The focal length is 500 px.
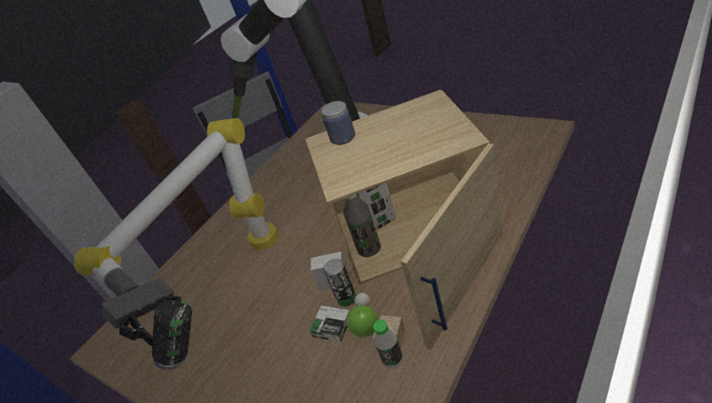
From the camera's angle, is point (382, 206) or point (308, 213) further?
point (308, 213)

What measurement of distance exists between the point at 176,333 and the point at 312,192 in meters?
0.743

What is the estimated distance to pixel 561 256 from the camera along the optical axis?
2.293 metres

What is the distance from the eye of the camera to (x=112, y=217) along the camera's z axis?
2592 millimetres

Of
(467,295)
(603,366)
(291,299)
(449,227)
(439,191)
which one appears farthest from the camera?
(439,191)

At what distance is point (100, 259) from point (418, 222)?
0.832 metres

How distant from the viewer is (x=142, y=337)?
1.099 metres

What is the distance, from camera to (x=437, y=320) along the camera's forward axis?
113.0cm

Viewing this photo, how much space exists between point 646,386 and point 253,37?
176.8 centimetres

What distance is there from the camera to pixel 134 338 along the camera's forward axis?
43.06 inches

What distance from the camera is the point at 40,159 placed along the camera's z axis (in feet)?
7.413

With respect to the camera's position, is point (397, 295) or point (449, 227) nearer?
point (449, 227)

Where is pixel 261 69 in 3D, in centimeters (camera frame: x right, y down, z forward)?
(-51.9, -72.7, 276.7)

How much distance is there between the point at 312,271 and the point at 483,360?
41.05 inches

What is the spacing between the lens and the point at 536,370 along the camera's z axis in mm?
1923

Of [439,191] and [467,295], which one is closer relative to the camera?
[467,295]

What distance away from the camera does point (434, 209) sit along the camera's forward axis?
1.474 m

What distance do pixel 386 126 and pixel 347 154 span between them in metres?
0.142

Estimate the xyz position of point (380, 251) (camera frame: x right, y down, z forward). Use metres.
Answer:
(0.069, 0.139, 1.401)

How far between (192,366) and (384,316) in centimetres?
51.2

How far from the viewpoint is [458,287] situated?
46.64 inches

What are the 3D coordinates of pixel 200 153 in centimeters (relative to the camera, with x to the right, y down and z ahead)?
(-41.6, -12.9, 134.4)

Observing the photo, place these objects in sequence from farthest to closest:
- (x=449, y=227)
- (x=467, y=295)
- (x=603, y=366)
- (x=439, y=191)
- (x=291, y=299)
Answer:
(x=439, y=191)
(x=291, y=299)
(x=467, y=295)
(x=449, y=227)
(x=603, y=366)
